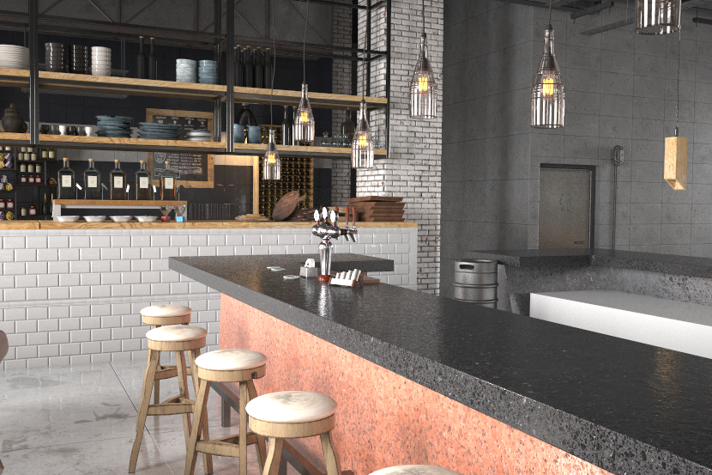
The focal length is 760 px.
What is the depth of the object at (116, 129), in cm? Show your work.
Edges: (98, 128), (131, 129)
Actual span ≈ 34.5 cm
Span in the image = √((131 - 98)² + (129 - 128)²) = 33 px
Distance = focal length · actual span / span in the image = 760 · 34.5 / 33 = 794.5 cm
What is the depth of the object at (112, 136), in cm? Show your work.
Edges: (98, 135), (130, 136)
Actual span ≈ 32.8 cm
Span in the image = √((130 - 98)² + (136 - 135)²) = 32 px
Distance = focal length · actual span / span in the image = 760 · 32.8 / 32 = 779.0 cm
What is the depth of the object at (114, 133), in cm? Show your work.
Edges: (96, 132), (131, 133)
Actual span ≈ 36.7 cm
Span in the image = √((131 - 96)² + (133 - 132)²) = 35 px
Distance = focal length · actual span / span in the image = 760 · 36.7 / 35 = 796.9 cm
